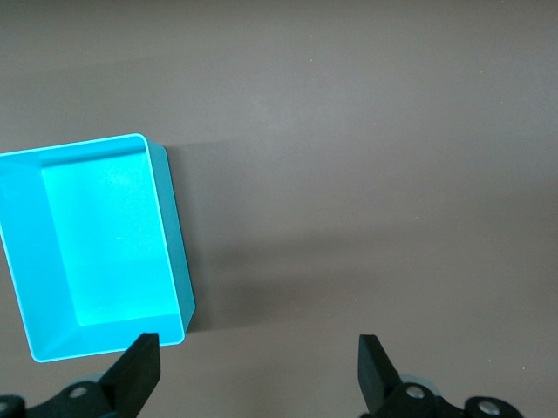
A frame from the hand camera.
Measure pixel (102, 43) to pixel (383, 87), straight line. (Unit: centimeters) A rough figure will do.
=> Looks like 47 cm.
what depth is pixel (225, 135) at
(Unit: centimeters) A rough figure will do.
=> 57 cm.
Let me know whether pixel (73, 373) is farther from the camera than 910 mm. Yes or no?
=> No
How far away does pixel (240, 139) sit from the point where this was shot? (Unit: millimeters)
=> About 569 mm from the camera.
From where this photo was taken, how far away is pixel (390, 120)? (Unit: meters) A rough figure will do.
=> It's about 0.56 m away.
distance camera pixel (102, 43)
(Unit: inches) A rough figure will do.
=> About 22 in from the camera.
